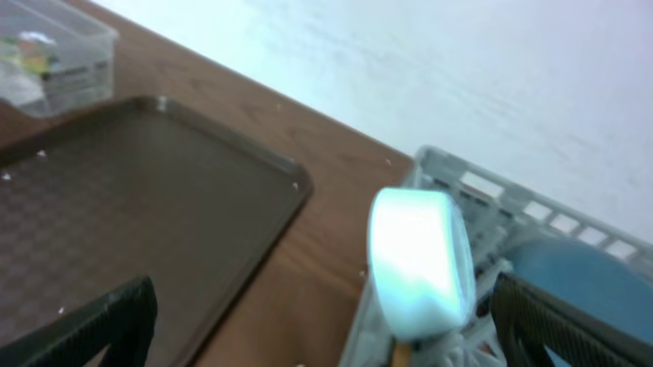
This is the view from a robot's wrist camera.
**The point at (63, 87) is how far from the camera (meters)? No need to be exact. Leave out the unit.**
0.41

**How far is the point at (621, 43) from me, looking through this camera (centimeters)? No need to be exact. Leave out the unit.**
43

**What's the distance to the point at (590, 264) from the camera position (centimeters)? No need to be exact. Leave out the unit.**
34

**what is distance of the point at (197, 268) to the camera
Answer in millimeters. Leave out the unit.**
325

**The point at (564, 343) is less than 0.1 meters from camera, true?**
yes

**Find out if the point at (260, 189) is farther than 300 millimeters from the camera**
yes

